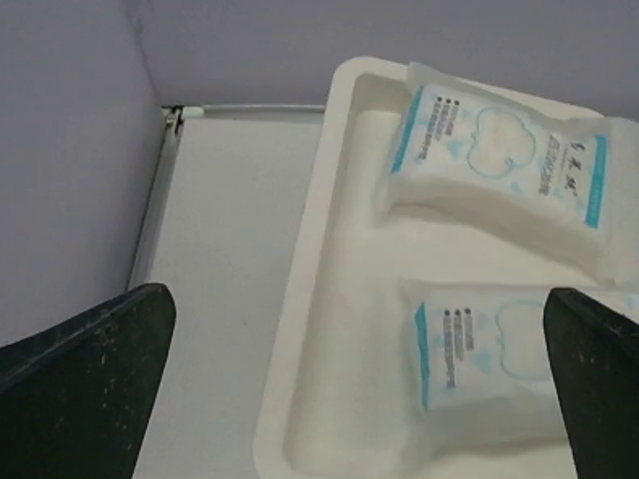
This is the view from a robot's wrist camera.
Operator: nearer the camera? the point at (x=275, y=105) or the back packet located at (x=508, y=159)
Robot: That's the back packet located at (x=508, y=159).
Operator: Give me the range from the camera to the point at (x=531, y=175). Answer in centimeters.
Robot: About 35.8 cm from the camera.
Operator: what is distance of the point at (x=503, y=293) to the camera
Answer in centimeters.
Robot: Looks like 34.3 cm.
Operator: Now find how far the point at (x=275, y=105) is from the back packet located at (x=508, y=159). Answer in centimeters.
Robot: Close to 44.2 cm.
